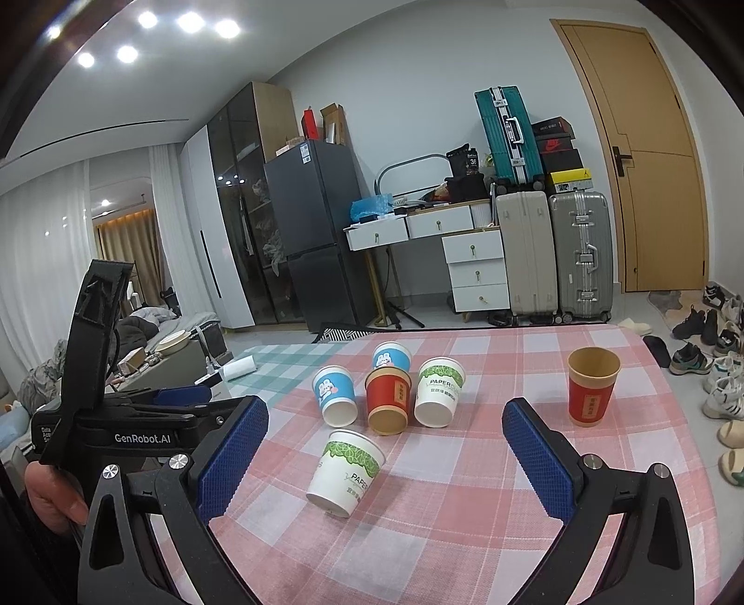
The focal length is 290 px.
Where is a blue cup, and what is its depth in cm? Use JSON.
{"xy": [331, 383], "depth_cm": 44.2}
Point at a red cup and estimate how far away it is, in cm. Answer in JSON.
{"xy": [593, 366], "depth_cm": 29.9}
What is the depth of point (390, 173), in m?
1.983
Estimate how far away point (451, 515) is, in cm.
24.1
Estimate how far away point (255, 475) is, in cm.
34.5
